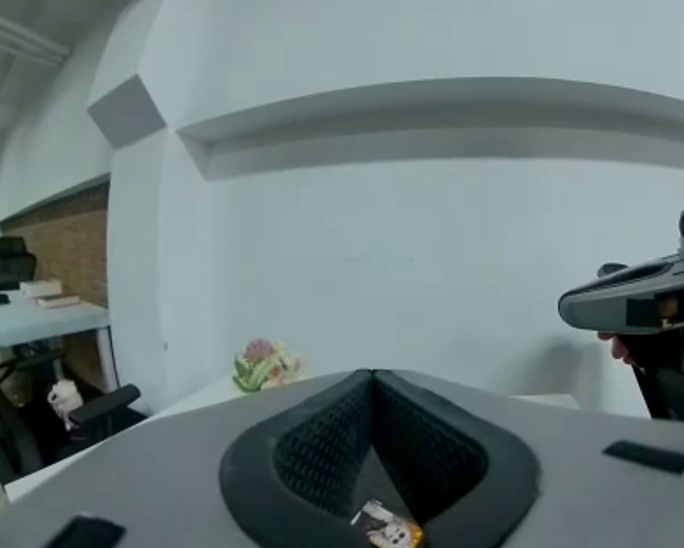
Question: Work out whether the surface at column 156, row 193 or the surface at column 345, row 28 is the more distant one.
Answer: surface at column 156, row 193

Question: Roughly how far is the surface at column 345, row 28 from the surface at column 471, row 161 in the actual scene? (in cm) A rough figure will do. Just the number.
Answer: 51

Question: Calculate the distance from the surface at column 506, row 63 to the surface at column 156, row 193. (in cm) A rough figure will do. Just the number.
Answer: 106

Question: How far are the surface at column 424, row 107 and the surface at column 242, row 158 from each other? (in cm) A rough figure will do. Just the number.
Answer: 63

Question: Please report the distance between the lens and the surface at column 509, row 72. (in cm) A rough figure will do. Just the number.
Answer: 42

